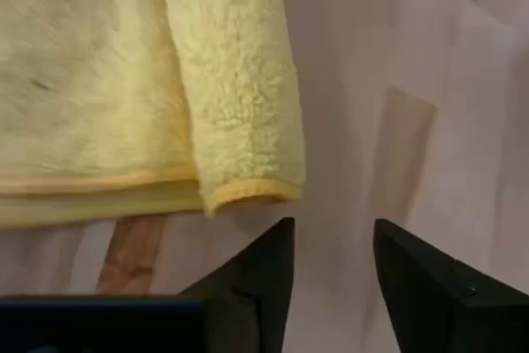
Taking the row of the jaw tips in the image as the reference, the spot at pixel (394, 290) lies below it.
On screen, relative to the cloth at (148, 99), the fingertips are lower.
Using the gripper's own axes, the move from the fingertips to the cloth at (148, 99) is 62 millimeters left, 45 millimeters up and 5 millimeters forward.
